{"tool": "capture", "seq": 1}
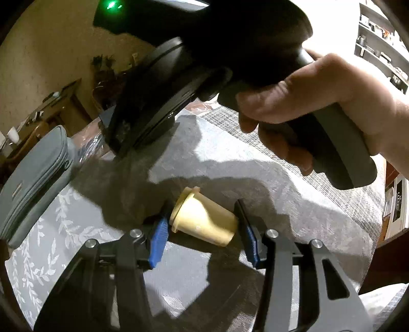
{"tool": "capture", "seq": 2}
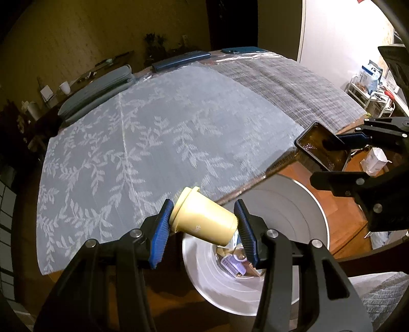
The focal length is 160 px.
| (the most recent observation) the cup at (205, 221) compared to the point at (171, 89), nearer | cup at (205, 221) |
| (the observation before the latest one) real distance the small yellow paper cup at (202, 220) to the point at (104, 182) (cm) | 12 |
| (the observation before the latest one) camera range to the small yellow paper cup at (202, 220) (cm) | 9 |
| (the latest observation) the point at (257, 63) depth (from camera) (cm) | 32 |
